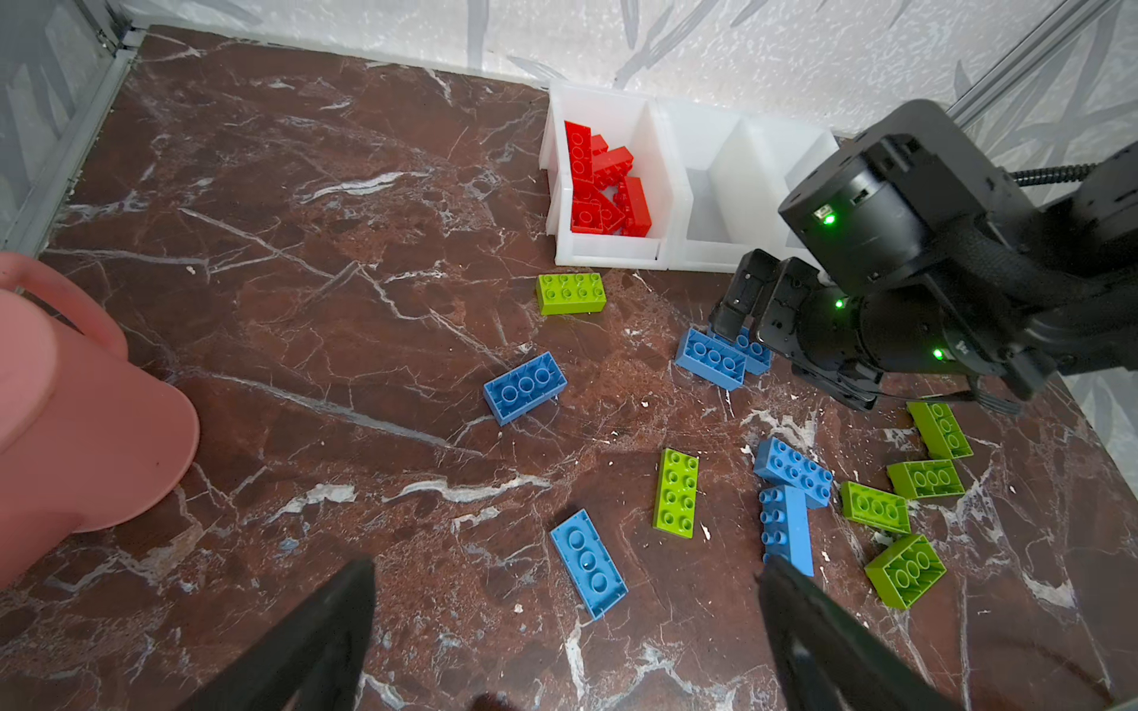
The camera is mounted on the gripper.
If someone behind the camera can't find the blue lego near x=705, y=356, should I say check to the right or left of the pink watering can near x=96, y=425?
Right
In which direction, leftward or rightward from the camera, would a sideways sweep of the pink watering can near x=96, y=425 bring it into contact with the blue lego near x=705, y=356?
Rightward
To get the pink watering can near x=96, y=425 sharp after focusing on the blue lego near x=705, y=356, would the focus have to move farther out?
No
